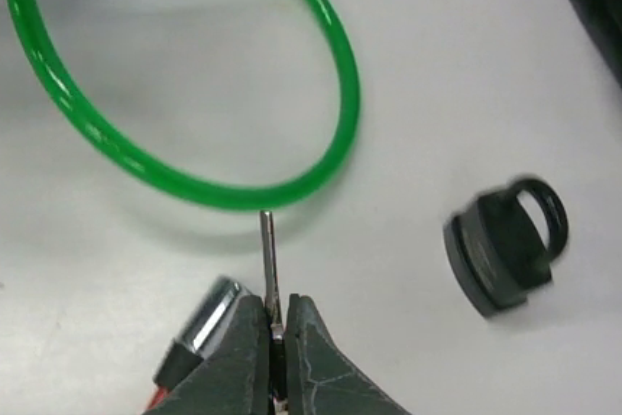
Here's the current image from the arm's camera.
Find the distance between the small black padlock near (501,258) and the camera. 29.0 cm
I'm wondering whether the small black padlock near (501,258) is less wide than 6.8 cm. Yes
